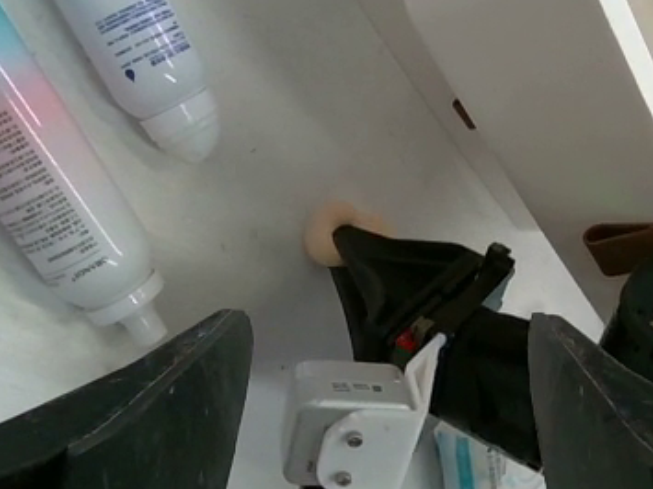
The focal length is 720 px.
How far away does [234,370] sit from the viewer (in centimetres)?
14.2

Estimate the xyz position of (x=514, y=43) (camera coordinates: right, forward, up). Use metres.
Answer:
(0.064, 0.241, 0.069)

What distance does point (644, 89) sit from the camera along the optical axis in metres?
0.225

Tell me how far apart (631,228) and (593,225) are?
0.057 ft

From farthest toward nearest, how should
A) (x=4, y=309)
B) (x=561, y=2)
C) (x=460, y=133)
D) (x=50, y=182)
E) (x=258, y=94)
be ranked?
1. (x=460, y=133)
2. (x=258, y=94)
3. (x=4, y=309)
4. (x=50, y=182)
5. (x=561, y=2)

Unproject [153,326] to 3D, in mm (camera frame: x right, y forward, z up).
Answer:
(-75, 329, -36)

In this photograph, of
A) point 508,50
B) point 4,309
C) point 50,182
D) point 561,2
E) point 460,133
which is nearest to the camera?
point 561,2

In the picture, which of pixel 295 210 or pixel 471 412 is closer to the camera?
pixel 471 412

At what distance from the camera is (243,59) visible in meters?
0.393

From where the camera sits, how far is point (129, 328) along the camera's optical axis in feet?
1.066

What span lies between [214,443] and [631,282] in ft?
0.583

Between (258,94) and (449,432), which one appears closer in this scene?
(258,94)

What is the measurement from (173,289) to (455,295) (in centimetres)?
13.7

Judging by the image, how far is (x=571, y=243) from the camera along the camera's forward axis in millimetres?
304

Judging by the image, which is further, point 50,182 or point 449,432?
point 449,432

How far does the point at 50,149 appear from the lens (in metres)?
0.288

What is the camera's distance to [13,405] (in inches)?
12.51

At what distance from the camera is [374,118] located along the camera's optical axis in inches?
17.71

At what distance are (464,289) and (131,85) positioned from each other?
17.3cm

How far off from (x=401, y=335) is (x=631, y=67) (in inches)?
5.39

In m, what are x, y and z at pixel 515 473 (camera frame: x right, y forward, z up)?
(0.123, 0.457, -0.149)

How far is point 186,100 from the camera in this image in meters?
0.329

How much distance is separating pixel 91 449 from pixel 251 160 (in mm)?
318
